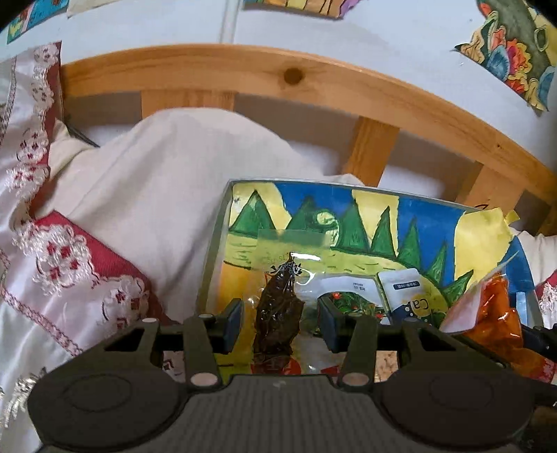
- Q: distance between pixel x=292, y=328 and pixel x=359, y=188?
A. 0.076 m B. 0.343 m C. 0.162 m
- C. 0.162 m
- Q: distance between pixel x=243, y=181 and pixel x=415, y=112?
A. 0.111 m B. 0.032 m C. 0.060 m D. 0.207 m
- D. 0.207 m
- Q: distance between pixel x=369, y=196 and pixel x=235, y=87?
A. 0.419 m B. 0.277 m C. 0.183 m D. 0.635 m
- C. 0.183 m
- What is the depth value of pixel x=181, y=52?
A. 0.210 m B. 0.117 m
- A. 0.210 m
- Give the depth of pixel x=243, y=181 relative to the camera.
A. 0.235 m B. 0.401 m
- A. 0.235 m
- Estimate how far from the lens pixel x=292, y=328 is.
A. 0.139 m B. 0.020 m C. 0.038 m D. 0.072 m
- A. 0.139 m
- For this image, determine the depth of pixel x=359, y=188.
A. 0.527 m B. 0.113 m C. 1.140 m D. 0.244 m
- D. 0.244 m
